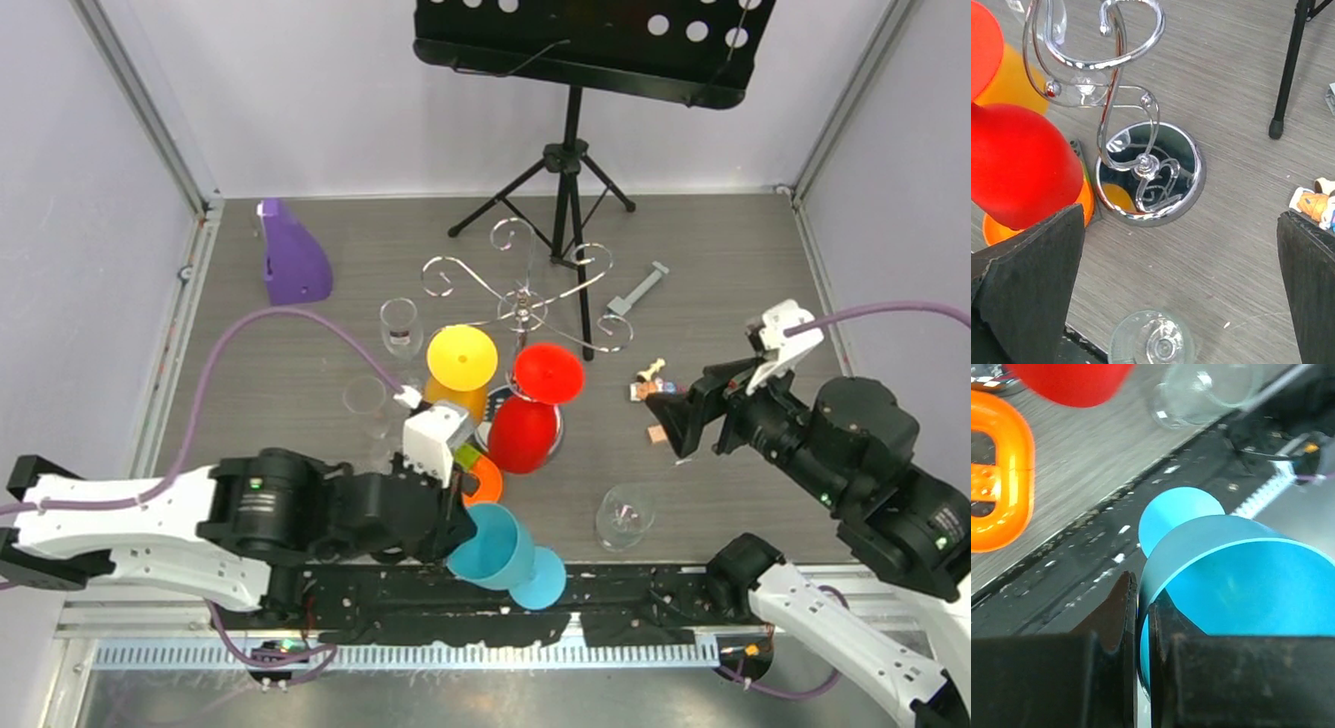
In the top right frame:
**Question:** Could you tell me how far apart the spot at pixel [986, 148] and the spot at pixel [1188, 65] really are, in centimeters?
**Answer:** About 39.6 cm.

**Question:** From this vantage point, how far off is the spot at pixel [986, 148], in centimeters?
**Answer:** About 24.4 cm.

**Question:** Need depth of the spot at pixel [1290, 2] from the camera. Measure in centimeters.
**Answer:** About 57.9 cm.

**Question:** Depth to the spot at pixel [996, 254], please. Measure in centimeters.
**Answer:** About 10.0 cm.

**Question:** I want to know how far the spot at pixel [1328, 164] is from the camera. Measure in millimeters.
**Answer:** About 467 mm.

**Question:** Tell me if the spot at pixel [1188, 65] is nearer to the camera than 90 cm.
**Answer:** Yep.

